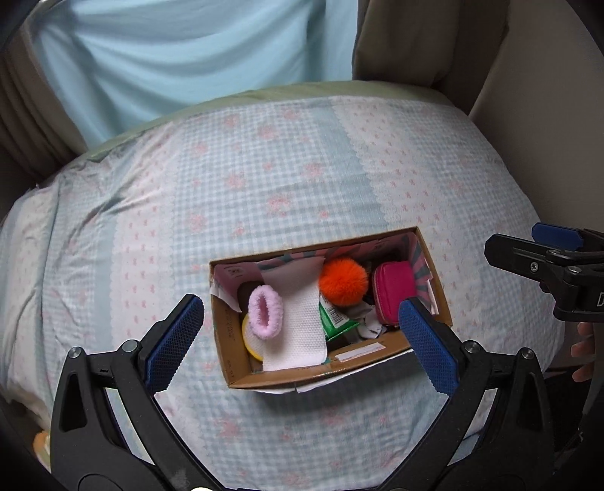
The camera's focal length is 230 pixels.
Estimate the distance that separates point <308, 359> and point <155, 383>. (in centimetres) 27.2 cm
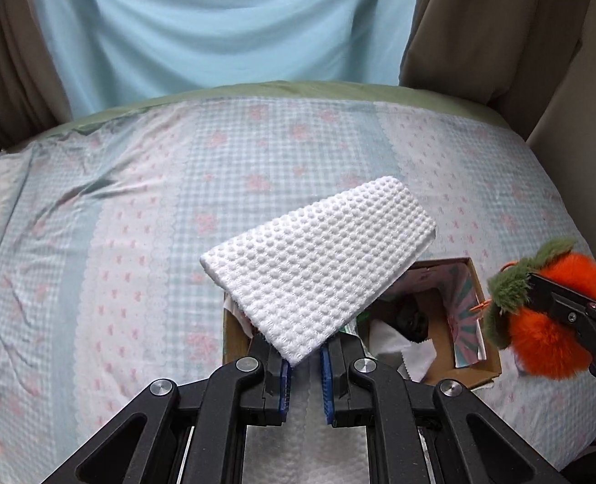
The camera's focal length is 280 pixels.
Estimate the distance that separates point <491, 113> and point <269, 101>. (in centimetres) 73.7 cm
